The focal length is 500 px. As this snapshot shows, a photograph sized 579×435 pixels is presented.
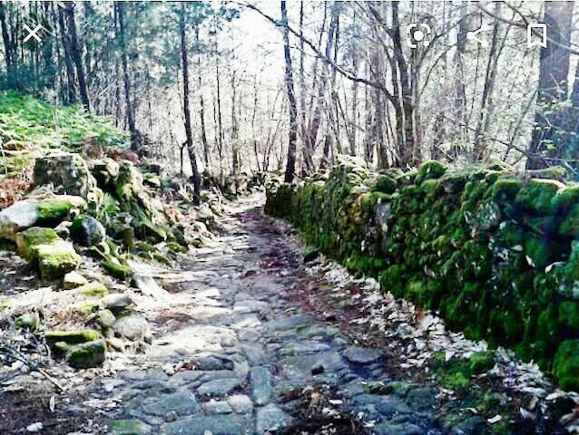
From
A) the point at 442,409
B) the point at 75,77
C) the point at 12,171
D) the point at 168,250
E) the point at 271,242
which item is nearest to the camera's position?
the point at 442,409

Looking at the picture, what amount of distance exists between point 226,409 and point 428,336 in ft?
6.48

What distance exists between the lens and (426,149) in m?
9.81

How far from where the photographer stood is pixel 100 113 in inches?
896

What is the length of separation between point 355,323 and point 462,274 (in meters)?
1.54

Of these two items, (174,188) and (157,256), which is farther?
(174,188)

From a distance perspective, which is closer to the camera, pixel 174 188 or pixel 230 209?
pixel 174 188

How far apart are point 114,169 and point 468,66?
7820 mm

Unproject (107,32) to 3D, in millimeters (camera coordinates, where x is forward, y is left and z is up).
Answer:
(20938, 7673, 7826)

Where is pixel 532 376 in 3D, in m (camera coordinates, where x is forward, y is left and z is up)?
(3.30, -1.62, -1.06)

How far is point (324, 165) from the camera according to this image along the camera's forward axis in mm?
16953

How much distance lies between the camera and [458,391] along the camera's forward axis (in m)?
3.55

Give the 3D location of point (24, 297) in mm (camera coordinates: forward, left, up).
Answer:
(5281, 2824, -854)

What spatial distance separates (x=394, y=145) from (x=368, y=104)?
3.61 m

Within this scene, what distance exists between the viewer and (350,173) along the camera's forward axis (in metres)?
9.09

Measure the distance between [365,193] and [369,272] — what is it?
1402mm

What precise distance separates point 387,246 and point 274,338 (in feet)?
6.23

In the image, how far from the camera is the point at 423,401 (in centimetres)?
356

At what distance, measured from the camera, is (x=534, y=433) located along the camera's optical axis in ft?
9.40

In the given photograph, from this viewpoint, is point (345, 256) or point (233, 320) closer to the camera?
point (233, 320)

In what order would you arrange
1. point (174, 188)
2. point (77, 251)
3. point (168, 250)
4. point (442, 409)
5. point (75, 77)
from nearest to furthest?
point (442, 409) → point (77, 251) → point (168, 250) → point (174, 188) → point (75, 77)

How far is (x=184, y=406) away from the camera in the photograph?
3785 millimetres

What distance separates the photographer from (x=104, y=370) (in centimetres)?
430
